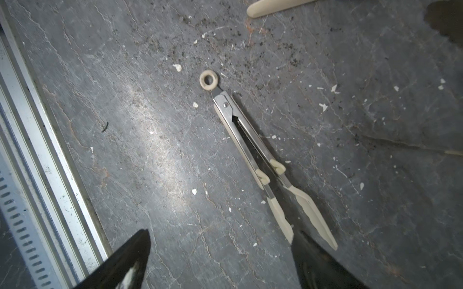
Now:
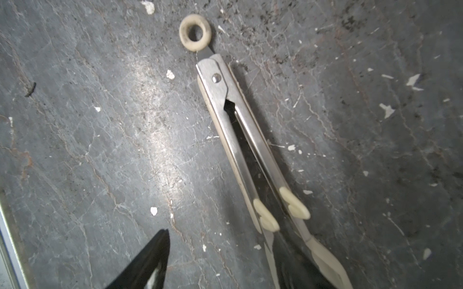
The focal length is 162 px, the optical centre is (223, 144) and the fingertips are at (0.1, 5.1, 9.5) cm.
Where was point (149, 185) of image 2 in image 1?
[190, 175]
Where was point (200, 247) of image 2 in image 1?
[227, 209]
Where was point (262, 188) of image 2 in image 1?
[260, 164]
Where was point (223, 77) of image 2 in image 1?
[229, 103]
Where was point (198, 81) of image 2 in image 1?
[215, 107]
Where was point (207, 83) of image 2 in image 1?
[221, 108]
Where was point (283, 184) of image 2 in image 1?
[272, 158]
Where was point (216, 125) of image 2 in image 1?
[229, 130]
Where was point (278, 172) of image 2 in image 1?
[268, 152]
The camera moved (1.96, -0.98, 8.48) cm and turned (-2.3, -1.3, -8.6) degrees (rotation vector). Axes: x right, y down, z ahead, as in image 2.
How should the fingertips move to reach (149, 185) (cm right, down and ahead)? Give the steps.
Match in image 1: (190, 175)
Lens distortion: small
Corrected for the turn = (190, 175) rotated by (2.3, 1.3, 8.6) degrees = (190, 163)
Parallax in x = 190 - 149 = 41 px
Pixels from centre = 190 - 223 = -33 px
Depth = (focal length × move right - pixels from centre × move ahead) / parallax = (162 × 1.96 - (-33) × 8.48) / 41 = (317.52 - (-279.84)) / 41 = 597.36 / 41 = 14.6 cm
Right of the camera ≈ -6.6 cm
Down from the camera ≈ 3.5 cm
From the fingertips = (right, down, depth) - fingertips = (-6.6, 3.5, 14.6) - (0.1, 5.1, 9.5) = (-6.7, -1.6, 5.1) cm
Would the fingertips close on that exact spot? no
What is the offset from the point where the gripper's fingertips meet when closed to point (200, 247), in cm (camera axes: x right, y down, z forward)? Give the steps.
Match in image 1: (227, 209)
Lens distortion: small
Corrected for the turn = (227, 209) rotated by (2.3, 1.3, 8.6) degrees = (221, 202)
Parallax in y = 202 - 247 = -45 px
Pixels from centre = 202 - 144 = 58 px
Depth = (focal length × move down - pixels from centre × move ahead) / parallax = (162 × (-0.98) - 58 × 8.48) / (-45) = (-158.76 - 491.84) / (-45) = -650.6 / (-45) = 14.5 cm
Right of the camera ≈ -2.1 cm
Down from the camera ≈ 8.6 cm
From the fingertips = (right, down, depth) - fingertips = (-2.1, 8.6, 14.5) - (0.1, 5.1, 9.5) = (-2.2, 3.5, 5.0) cm
Would the fingertips close on that exact spot? no
